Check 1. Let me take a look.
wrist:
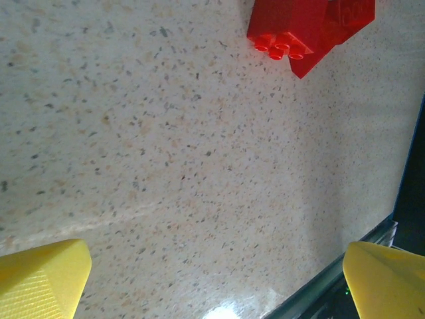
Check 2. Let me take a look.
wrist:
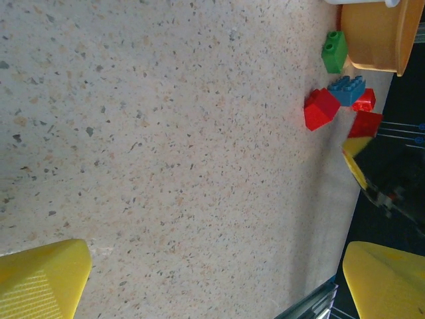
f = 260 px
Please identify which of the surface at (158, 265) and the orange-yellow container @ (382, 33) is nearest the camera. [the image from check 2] The surface at (158, 265).
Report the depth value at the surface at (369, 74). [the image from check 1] About 305 millimetres.
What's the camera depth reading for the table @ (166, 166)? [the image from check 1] About 148 millimetres.
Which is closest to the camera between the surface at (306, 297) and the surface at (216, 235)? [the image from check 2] The surface at (216, 235).
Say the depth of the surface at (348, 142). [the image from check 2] About 350 millimetres.
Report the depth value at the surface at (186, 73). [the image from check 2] About 154 millimetres.
